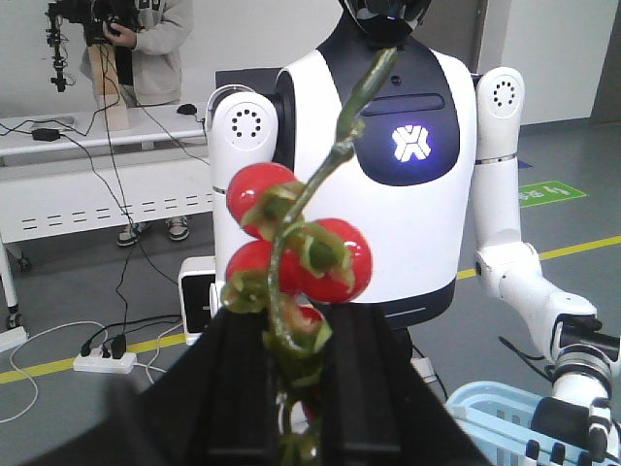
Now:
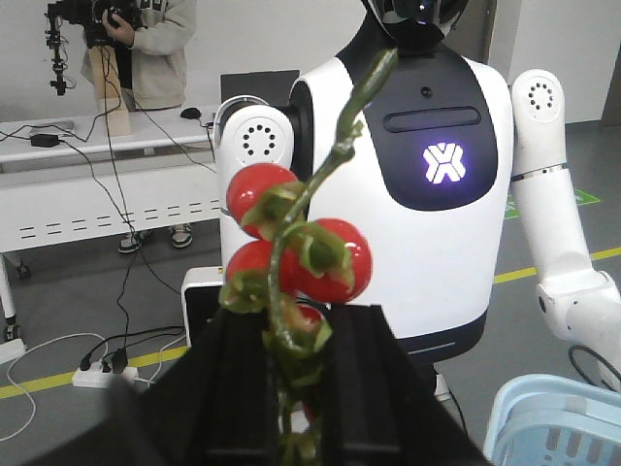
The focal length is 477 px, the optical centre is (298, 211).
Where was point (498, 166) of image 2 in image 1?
[460, 147]
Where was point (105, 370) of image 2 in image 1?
[105, 355]
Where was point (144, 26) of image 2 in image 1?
[143, 28]
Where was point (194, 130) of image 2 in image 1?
[190, 125]
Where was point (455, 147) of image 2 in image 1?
[421, 129]
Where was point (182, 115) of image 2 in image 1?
[179, 110]
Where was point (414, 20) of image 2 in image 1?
[384, 16]
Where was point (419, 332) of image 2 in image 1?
[392, 297]
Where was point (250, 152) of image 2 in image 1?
[239, 135]
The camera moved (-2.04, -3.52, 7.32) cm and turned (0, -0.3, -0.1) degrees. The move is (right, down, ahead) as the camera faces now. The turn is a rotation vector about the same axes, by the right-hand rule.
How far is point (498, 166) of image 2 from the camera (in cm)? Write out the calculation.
In image 1: (460, 147)
Lens distortion: small
Corrected for the turn = (460, 147) rotated by (0, 0.3, 0.1) degrees = (463, 147)
Disparity in x = 463 − 498 = -35 px
Pixels from centre = 463 − 298 = 165 px
Depth = (focal length × move right − pixels from centre × move ahead) ÷ disparity = (477 × (-2.04) − 165 × 7.32) ÷ (-35) = (-973.08 − 1207.8) ÷ (-35) = -2180.88 ÷ (-35) = 62.3 cm
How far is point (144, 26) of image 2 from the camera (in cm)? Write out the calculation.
In image 1: (143, 28)
Lens distortion: small
Corrected for the turn = (143, 28) rotated by (0, 0.3, 0.1) degrees = (146, 28)
Disparity in x = 146 − 144 = 2 px, too small to triangulate
Estimated depth ≈ 213.3 cm
